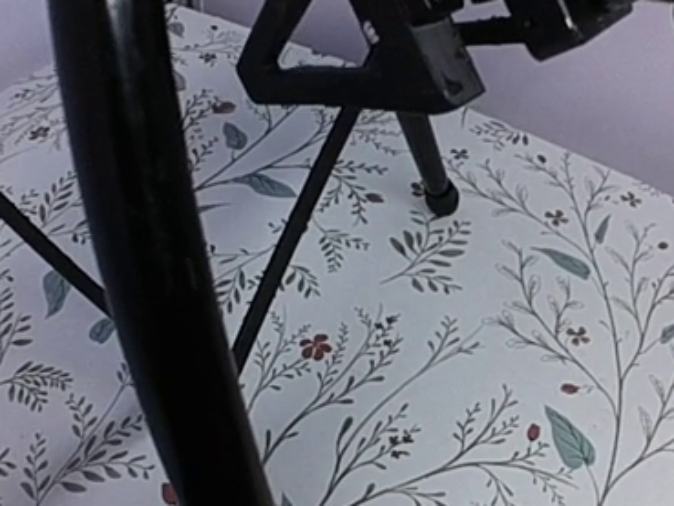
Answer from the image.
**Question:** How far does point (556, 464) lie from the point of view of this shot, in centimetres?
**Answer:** 23.8 cm.

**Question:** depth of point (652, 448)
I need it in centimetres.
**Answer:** 24.2 cm.

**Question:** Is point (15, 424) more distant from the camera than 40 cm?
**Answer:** Nope.

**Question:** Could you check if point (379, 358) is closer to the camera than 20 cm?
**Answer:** Nope.

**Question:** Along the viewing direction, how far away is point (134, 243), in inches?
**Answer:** 2.9 in.

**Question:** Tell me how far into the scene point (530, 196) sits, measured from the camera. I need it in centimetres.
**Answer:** 36.1 cm.

